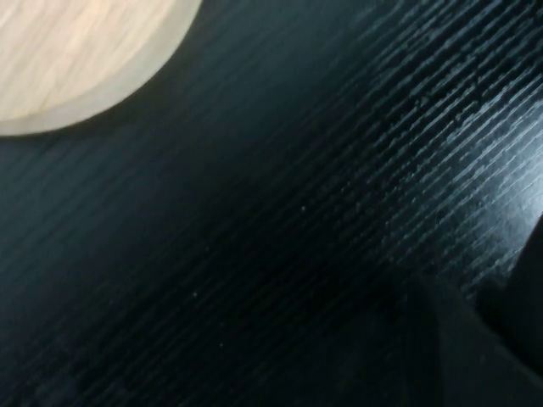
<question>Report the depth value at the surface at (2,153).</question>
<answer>~148 mm</answer>
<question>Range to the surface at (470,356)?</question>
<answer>~85 mm</answer>
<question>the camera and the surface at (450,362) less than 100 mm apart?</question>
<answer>yes</answer>
